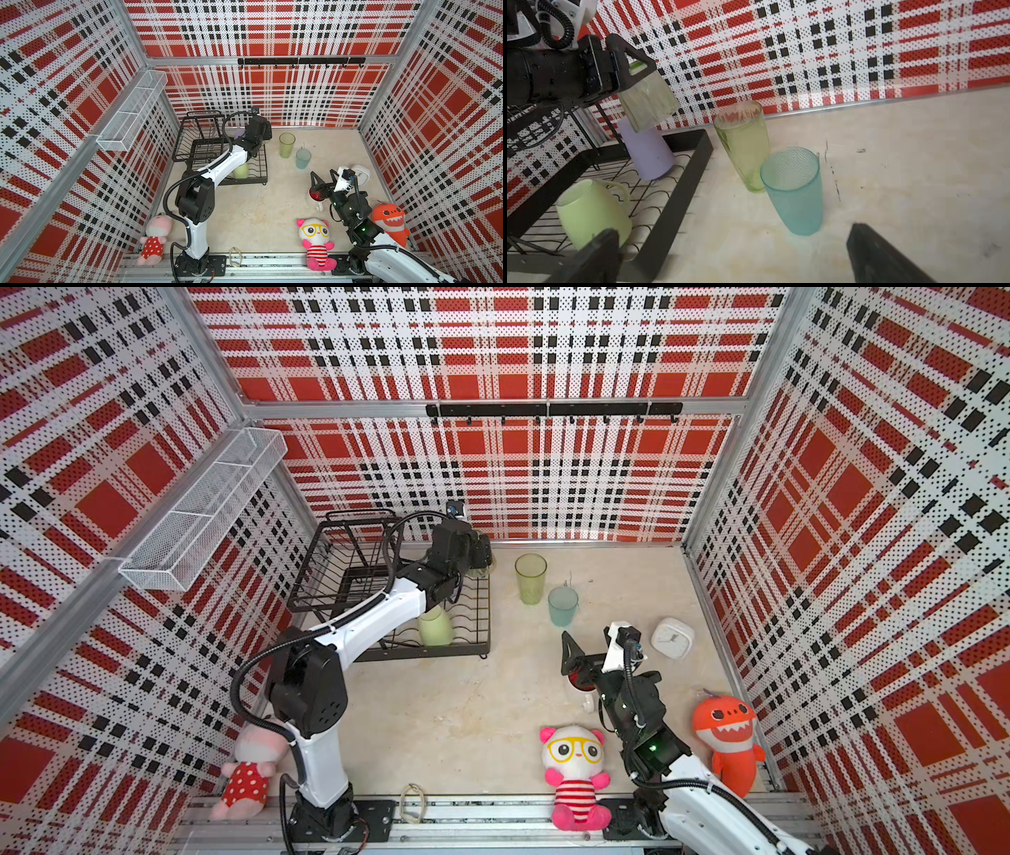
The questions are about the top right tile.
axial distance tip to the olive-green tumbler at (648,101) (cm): 27.7
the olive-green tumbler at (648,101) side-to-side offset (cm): left: 13.5
